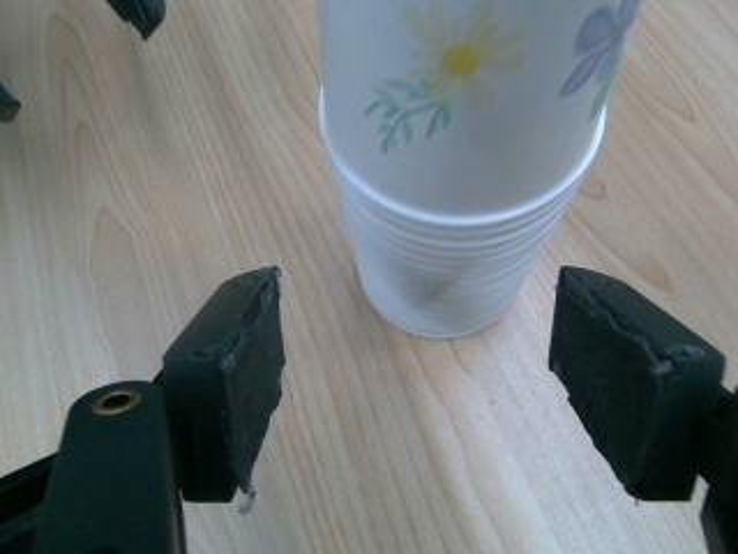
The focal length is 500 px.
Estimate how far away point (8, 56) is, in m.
0.292
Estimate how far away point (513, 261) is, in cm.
14.9
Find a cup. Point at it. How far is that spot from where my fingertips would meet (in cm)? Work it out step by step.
Where the fingertips would meet: pixel (416, 306), depth: about 11.2 cm
Cup: pixel (464, 91), depth: about 8.9 cm
Forward = object depth - fingertip depth = 8.9 - 11.2 = -2.3 cm
Right of the fingertips: about 0.7 cm
Down from the fingertips: about -3.9 cm
Total distance = sqrt(forward^2 + right^2 + down^2) = sqrt((-2.3)^2 + 0.7^2 + (-3.9)^2) = 4.6 cm
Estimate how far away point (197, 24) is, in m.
0.290
